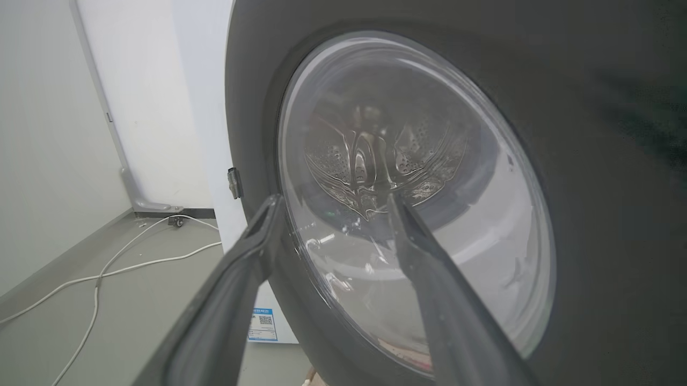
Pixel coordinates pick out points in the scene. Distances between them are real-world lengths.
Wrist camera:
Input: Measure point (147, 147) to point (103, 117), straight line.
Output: 18.8 centimeters.
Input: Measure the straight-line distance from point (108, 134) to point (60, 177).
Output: 25.8 centimeters.
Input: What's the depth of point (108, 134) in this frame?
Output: 103.3 centimeters.
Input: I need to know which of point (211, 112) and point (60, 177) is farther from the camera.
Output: Point (60, 177).
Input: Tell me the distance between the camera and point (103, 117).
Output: 100.4 centimeters.
